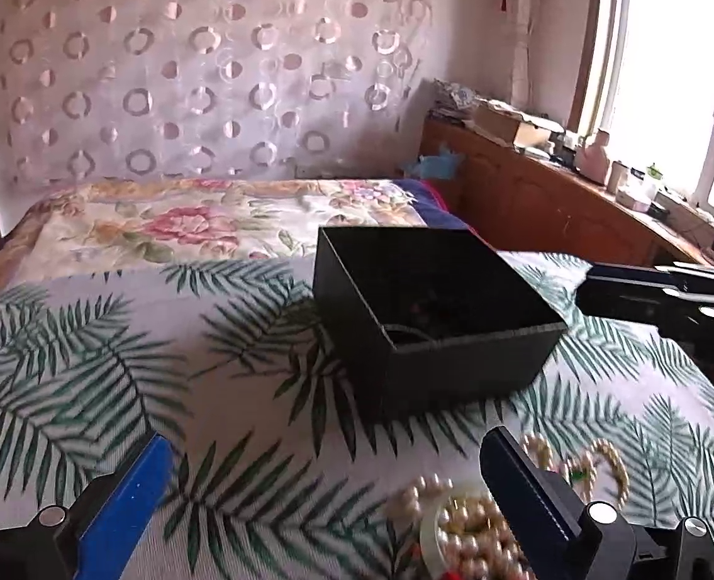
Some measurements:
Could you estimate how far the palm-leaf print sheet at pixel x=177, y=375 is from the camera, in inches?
8.1 in.
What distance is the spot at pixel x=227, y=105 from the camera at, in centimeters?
172.4 cm.
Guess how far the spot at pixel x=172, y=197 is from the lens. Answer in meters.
1.129 m.
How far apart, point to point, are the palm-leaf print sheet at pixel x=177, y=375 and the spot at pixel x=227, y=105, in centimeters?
189.0 cm.
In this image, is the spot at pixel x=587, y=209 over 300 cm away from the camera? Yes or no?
No.
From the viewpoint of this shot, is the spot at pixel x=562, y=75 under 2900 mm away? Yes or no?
Yes.
